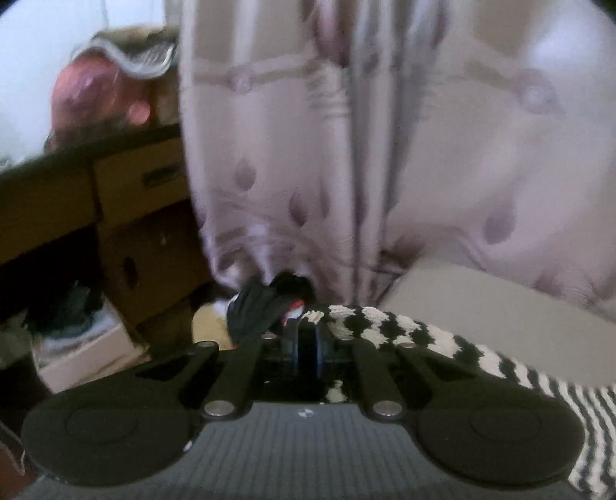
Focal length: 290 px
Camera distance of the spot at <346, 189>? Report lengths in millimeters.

442 mm

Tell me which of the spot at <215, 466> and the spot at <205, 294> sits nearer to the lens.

The spot at <215, 466>

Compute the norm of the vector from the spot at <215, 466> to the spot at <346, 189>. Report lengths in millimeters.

434 mm

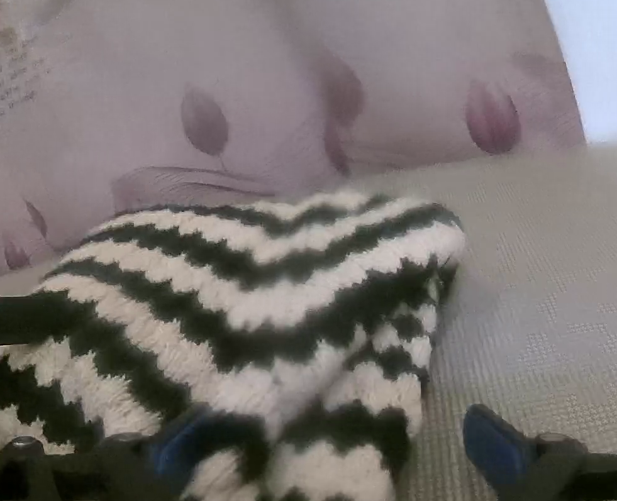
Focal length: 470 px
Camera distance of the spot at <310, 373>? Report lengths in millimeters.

135 mm

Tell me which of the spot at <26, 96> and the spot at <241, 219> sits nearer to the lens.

The spot at <241, 219>

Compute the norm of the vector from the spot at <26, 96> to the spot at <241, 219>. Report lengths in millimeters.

468 mm

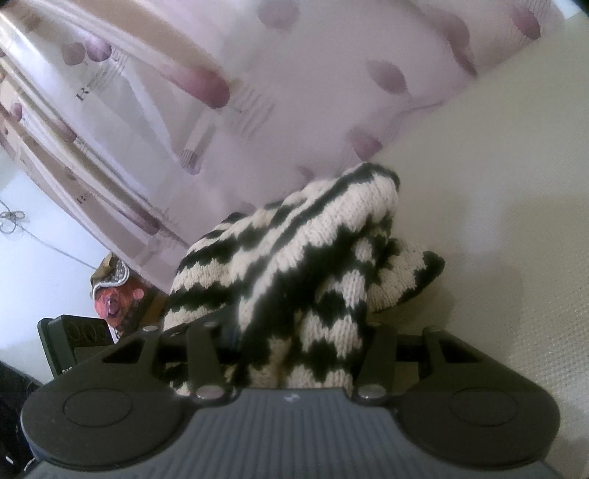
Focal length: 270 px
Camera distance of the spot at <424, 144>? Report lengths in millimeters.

324 mm

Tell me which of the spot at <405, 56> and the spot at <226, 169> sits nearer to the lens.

The spot at <405, 56>

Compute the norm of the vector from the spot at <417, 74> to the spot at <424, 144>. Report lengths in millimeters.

131 mm

